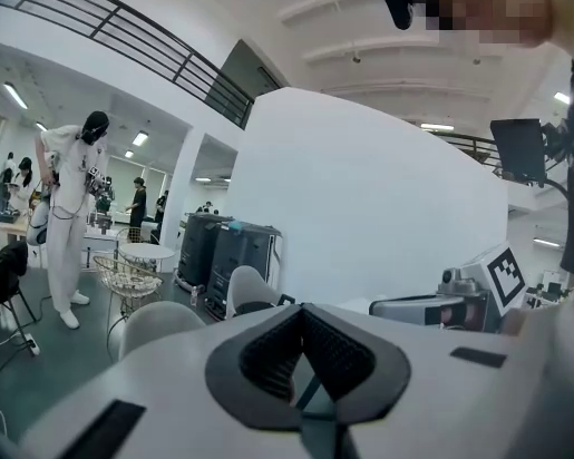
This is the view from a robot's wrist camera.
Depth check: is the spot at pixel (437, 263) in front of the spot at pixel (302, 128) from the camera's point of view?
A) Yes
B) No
A)
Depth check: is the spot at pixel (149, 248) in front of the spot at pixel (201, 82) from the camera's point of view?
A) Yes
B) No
A)
